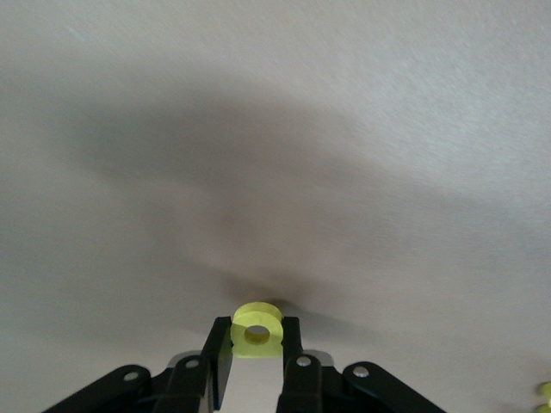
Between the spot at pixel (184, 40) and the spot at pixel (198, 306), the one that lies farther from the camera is the spot at pixel (198, 306).
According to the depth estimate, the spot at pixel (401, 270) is 16 cm from the camera.
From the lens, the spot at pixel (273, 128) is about 14 cm away.
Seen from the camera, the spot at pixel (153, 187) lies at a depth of 15 cm.
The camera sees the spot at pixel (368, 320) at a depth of 16 cm.
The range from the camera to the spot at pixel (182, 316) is 17 cm.
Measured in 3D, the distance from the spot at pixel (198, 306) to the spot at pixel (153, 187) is 6 cm.
